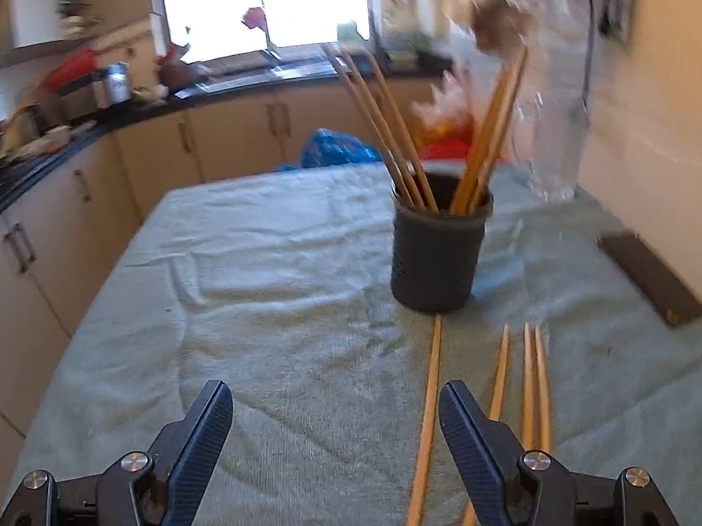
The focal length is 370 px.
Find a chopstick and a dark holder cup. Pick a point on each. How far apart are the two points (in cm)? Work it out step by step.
Chopstick: pixel (415, 514), depth ≈ 18.3 cm
Dark holder cup: pixel (434, 248), depth ≈ 27.3 cm
Gap across the image ≈ 16.4 cm
Depth gap = 27.3 - 18.3 = 9.0 cm
Distance = sqrt(gap across the image^2 + depth gap^2) = sqrt(16.4^2 + 9.0^2) = 18.7 cm
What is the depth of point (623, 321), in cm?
28.2
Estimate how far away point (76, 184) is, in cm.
103.6
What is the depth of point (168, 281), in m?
0.379
